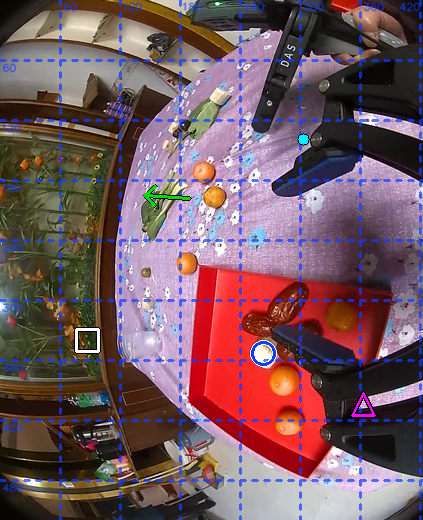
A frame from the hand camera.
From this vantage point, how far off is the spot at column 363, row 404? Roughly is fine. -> The z-distance from the camera to the spot at column 363, row 404 is 12 cm.
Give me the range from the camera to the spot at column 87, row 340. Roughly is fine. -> The camera is separated from the spot at column 87, row 340 by 110 cm.
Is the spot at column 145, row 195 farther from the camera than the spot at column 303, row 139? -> yes
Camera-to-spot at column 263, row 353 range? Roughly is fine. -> The depth of the spot at column 263, row 353 is 20 cm.
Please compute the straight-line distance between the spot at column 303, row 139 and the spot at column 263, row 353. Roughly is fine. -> Measured point to point, the spot at column 303, row 139 and the spot at column 263, row 353 are 26 cm apart.
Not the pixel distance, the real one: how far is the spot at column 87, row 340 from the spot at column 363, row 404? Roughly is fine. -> From the spot at column 87, row 340 to the spot at column 363, row 404 it is 144 cm.
